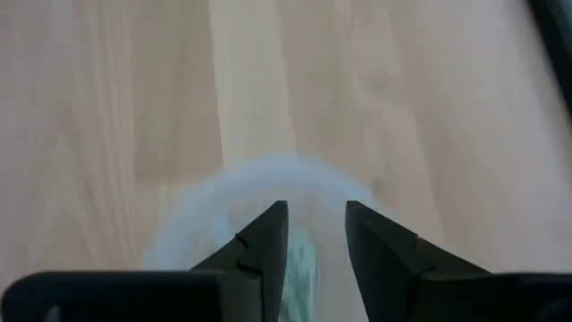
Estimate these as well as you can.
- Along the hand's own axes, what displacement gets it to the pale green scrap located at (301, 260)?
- Left: 0.2 cm, down: 5.8 cm and forward: 4.3 cm
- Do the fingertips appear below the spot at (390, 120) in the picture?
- Yes
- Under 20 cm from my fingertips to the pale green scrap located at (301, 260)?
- Yes
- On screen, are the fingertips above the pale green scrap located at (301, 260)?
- Yes
